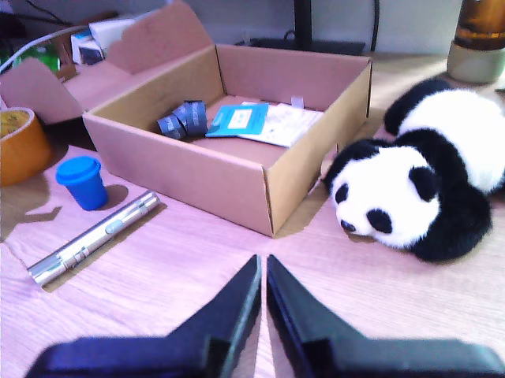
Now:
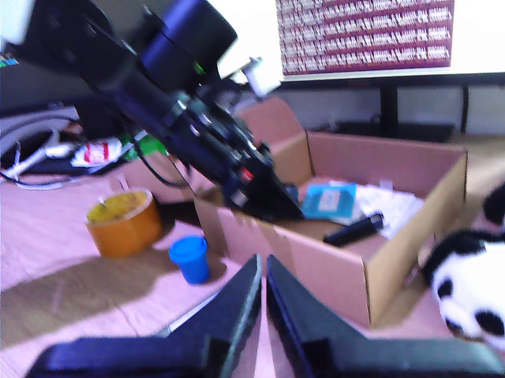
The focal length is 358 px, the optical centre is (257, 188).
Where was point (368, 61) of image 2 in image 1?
out of view
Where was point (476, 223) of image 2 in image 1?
[376, 134]
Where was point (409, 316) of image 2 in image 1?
[309, 222]
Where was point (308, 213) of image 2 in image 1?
[217, 131]
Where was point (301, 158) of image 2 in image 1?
[211, 74]
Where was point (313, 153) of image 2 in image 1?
[223, 68]
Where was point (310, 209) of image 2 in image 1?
[219, 126]
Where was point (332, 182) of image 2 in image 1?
[245, 102]
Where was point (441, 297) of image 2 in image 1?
[339, 202]
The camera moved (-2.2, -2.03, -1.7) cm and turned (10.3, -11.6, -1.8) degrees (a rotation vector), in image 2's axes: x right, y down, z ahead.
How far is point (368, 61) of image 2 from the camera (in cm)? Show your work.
Same point in image 1: out of view, so can't triangulate
Depth by eye ≈ 47.1 cm
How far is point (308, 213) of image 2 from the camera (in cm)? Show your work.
Same point in image 1: (217, 131)
Lens distortion: small
Without the rotation = (217, 131) rotated by (-10.3, 11.6, 1.8) degrees = (291, 196)
Parallax in x = 291 − 308 = -17 px
Pixels from centre = 291 − 257 = 34 px
Depth = (focal length × move right − pixels from centre × move ahead) / parallax = (358 × (-2.2) − 34 × (-1.7)) / (-17) = (-787.6 − (-57.8)) / (-17) = -729.8 / (-17) = 42.9 cm
